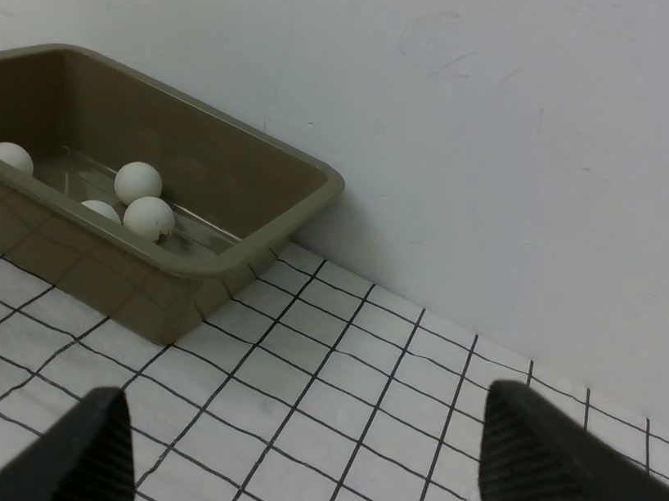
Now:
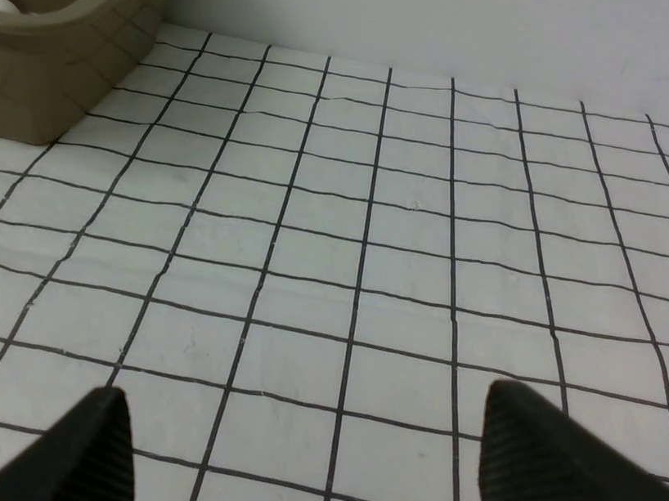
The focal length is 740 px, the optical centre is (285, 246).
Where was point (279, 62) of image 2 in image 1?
[378, 304]
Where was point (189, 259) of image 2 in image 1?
[254, 500]
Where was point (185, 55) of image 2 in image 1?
[298, 278]
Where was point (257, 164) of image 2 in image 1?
[335, 411]
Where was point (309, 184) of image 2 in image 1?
[377, 445]
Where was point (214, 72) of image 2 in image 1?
[319, 301]
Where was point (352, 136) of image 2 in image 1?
[427, 401]
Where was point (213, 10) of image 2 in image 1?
[332, 241]
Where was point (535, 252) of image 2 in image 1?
out of view
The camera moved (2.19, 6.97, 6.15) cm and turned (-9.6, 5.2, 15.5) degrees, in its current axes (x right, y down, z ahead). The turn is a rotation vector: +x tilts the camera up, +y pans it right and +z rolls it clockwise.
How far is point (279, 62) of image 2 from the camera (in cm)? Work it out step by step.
Match in image 1: (378, 304)
Lens distortion: small
Corrected for the turn = (378, 304) rotated by (9.6, -5.2, -15.5) degrees = (307, 163)
Parallax in y = 163 - 62 = 101 px
Pixels from centre = 163 - 246 = -83 px
Depth = (focal length * move down - pixels from centre * move ahead) / parallax = (740 * 6.97 - (-83) * 6.15) / 101 = (5157.8 - (-510.45)) / 101 = 5668.25 / 101 = 56.1 cm
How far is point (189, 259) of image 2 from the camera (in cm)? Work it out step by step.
Match in image 1: (254, 500)
Lens distortion: small
Corrected for the turn = (254, 500) rotated by (9.6, -5.2, -15.5) degrees = (240, 378)
Parallax in y = 378 - 259 = 119 px
Pixels from centre = 378 - 246 = 132 px
Depth = (focal length * move down - pixels from centre * move ahead) / parallax = (740 * 6.97 - 132 * 6.15) / 119 = (5157.8 - 811.8) / 119 = 4346 / 119 = 36.5 cm
